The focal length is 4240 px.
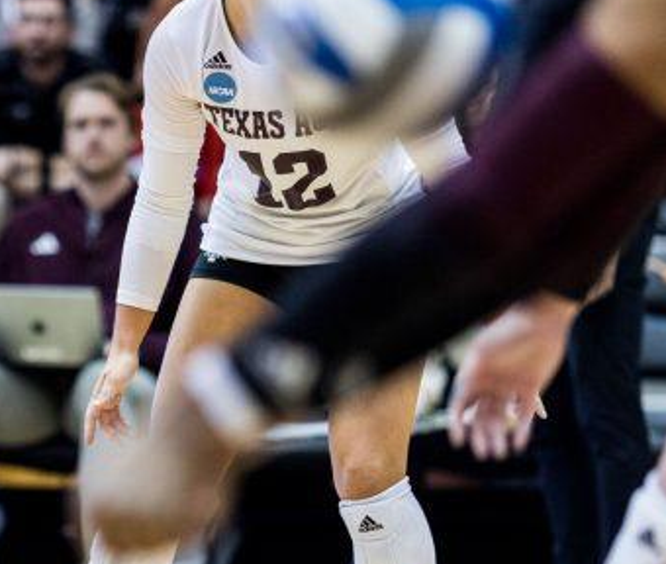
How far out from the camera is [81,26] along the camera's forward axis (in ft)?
57.7

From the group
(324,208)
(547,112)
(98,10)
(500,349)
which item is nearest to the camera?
(547,112)

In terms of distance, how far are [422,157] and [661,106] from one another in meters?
3.92

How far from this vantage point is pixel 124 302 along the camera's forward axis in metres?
8.25

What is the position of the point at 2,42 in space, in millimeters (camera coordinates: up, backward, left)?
(976, -17242, 1343)

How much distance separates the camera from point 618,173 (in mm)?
3967

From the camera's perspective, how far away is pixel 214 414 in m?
3.92

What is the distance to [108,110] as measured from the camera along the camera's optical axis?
13973 mm

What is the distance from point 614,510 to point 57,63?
17.3 feet

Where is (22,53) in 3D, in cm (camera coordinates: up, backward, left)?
(87, -1607, 118)

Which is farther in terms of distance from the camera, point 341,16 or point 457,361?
point 457,361

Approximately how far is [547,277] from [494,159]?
231mm

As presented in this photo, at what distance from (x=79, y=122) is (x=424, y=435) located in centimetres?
154

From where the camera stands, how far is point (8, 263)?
14452 millimetres

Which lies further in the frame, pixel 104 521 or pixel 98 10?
pixel 98 10

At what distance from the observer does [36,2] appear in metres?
15.7

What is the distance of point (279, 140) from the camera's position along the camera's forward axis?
26.4ft

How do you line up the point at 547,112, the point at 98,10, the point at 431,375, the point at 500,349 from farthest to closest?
the point at 98,10 > the point at 431,375 > the point at 500,349 > the point at 547,112

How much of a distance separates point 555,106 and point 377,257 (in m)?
0.21

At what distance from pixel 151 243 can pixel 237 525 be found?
6.05 m

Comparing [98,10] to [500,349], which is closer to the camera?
[500,349]

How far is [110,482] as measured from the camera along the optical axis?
398 cm

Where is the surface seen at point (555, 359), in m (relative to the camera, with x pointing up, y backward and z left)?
(-0.09, -4.70, -0.25)
